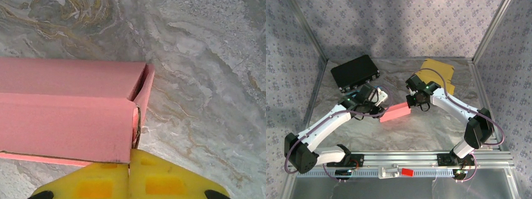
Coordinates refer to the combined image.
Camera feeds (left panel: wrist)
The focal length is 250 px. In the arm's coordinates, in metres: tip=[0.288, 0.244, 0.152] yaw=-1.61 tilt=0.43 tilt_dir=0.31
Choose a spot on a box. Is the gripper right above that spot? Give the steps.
Box: at (31, 108)
Where the gripper would land: (150, 103)
Gap right in the picture: about -0.041 m
Gap up in the picture: about 0.020 m (measured in the arm's xy plane; from this camera angle, the point appears below the landing spot)
Picture right, in the arm's axes = (cos(yaw), sin(yaw)) = (cos(-1.61), sin(-1.61)) = (-0.039, -0.999)
Picture up, in the arm's axes = (-sin(yaw), cos(yaw)) = (0.999, -0.039)
Move = gap right * picture right + gap up * picture up = -0.041 * (-0.039, -0.999) + 0.020 * (0.999, -0.039) = (0.022, 0.040) m
Target = tip + move = (0.288, 0.244) + (0.022, 0.040) = (0.310, 0.284) m
Length of the move = sqrt(0.022^2 + 0.040^2) = 0.046 m
Lined up (within 0.02 m)? 0.046 >= 0.02, so no
